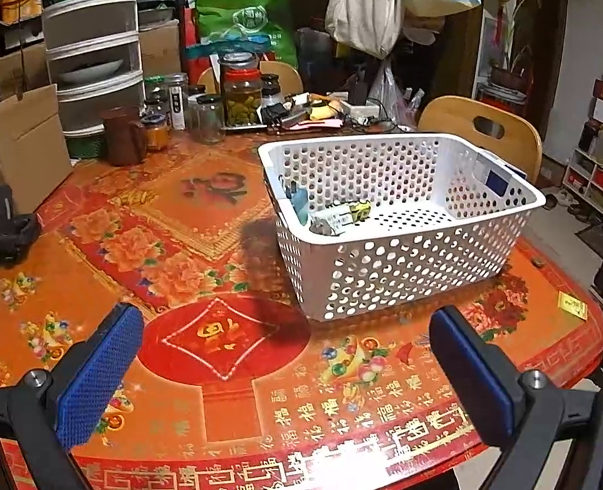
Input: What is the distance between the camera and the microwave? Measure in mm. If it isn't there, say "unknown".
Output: unknown
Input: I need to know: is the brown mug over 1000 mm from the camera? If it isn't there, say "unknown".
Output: No.
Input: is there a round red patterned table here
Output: Yes.
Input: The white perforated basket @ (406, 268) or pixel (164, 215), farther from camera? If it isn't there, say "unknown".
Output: Looks like pixel (164, 215).
